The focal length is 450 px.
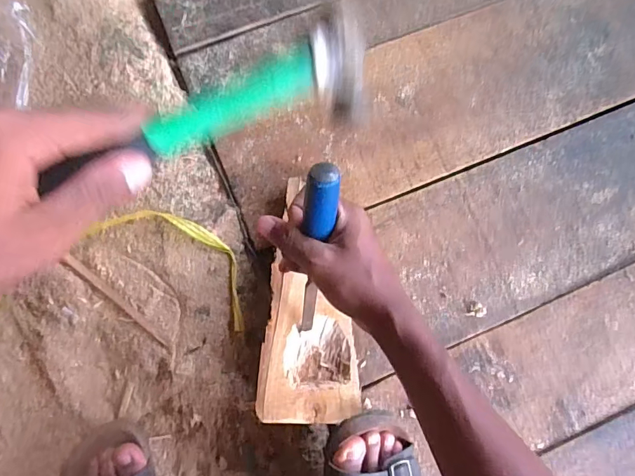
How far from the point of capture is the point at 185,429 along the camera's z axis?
1.652ft

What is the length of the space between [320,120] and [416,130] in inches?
4.78

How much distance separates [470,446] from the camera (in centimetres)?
27.2

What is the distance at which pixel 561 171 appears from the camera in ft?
1.858

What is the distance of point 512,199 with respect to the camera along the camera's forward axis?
21.96 inches

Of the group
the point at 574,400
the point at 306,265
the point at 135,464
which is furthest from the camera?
the point at 574,400

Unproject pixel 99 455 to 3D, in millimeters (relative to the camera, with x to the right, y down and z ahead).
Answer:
(-239, 238, 490)

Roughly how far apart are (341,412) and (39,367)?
34.7 cm

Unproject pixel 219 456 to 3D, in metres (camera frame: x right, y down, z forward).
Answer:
(-0.111, 0.247, 0.506)

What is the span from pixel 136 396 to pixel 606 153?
25.68 inches

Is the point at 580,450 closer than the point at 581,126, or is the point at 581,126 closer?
the point at 580,450

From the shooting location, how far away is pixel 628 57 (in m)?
0.586

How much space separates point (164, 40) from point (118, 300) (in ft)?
1.040

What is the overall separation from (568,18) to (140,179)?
619 mm

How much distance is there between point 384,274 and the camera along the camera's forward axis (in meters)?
0.331

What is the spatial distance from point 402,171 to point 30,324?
469 mm

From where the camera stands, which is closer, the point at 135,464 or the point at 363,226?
the point at 363,226

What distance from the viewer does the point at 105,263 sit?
1.710 feet

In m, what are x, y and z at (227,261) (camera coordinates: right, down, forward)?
(-0.105, 0.027, 0.520)

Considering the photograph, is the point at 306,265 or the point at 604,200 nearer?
the point at 306,265

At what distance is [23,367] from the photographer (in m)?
0.511

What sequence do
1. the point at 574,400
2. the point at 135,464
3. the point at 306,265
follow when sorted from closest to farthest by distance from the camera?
the point at 306,265 < the point at 135,464 < the point at 574,400

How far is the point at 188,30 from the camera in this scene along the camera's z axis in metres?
0.546
